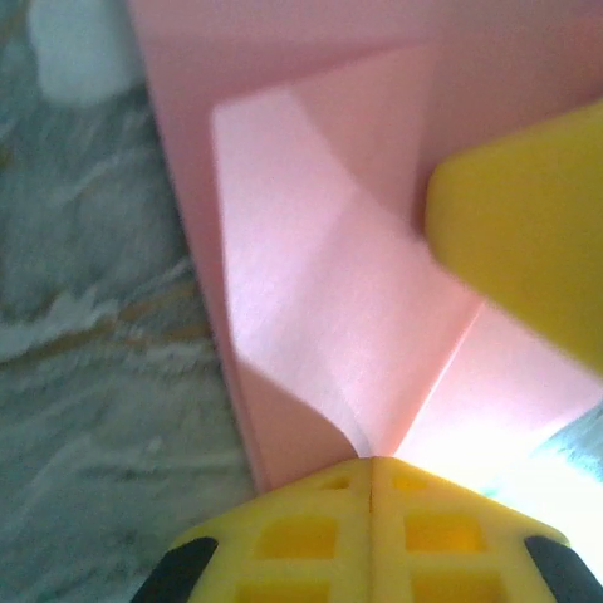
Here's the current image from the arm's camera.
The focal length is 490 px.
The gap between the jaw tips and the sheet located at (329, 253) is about 5cm.
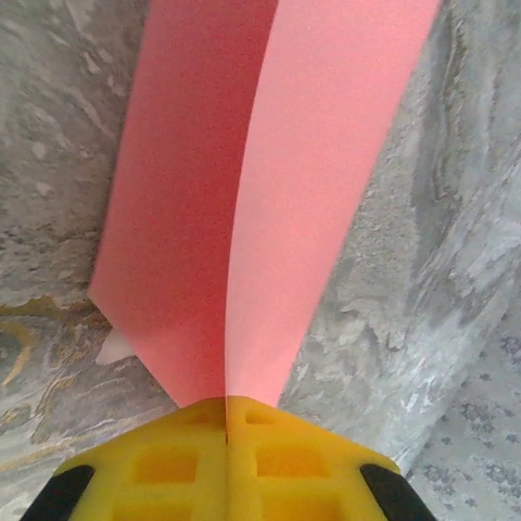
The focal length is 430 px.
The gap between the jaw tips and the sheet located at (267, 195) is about 6cm.
